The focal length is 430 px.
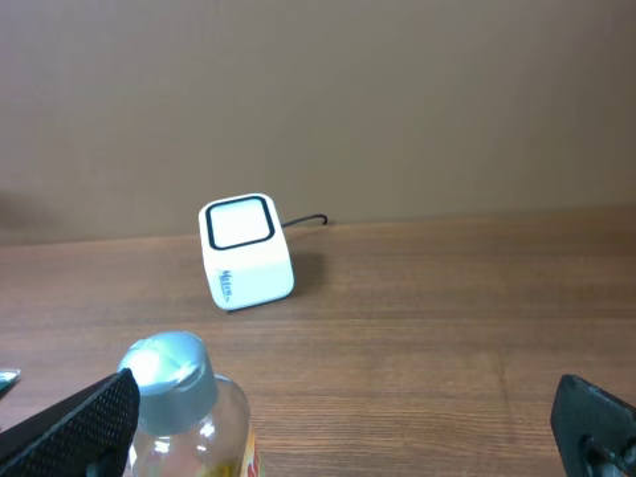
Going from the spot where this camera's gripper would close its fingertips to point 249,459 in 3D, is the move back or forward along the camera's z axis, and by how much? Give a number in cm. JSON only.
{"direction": "forward", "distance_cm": 9.0}

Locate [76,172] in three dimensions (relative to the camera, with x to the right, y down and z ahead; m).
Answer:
(-0.369, -0.101, 0.681)

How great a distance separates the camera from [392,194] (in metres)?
0.612

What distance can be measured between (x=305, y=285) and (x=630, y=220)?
0.424 metres

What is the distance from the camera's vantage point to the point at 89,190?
69.1cm

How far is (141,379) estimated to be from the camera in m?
0.149

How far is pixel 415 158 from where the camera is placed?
583 millimetres

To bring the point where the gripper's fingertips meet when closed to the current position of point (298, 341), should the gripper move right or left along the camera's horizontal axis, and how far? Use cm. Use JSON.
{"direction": "left", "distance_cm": 2.3}

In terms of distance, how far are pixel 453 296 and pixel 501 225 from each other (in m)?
0.181

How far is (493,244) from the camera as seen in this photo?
20.52 inches

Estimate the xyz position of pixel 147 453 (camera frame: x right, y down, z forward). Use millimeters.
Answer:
(-61, 78, 158)

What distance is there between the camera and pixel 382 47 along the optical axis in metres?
0.525

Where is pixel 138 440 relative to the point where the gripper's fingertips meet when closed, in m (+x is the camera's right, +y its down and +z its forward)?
(-0.070, 0.038, 0.063)

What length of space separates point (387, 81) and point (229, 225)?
26.9 centimetres

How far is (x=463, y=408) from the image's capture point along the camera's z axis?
310mm

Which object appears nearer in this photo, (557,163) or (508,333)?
(508,333)

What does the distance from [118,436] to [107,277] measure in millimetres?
559

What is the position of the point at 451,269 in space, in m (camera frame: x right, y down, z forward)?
(0.154, 0.036, 0.485)

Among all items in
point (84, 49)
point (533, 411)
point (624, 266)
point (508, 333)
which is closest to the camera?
point (533, 411)

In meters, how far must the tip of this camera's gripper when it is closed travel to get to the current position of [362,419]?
0.245

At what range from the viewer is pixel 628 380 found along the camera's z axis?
30.6 cm

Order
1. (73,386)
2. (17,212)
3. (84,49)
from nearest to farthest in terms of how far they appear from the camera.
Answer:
(73,386) → (84,49) → (17,212)

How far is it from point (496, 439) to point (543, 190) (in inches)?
15.92

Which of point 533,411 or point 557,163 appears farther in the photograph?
point 557,163

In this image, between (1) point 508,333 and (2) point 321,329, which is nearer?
(1) point 508,333

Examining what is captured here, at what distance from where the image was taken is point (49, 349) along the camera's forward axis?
46.2 centimetres

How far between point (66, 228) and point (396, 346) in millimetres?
608
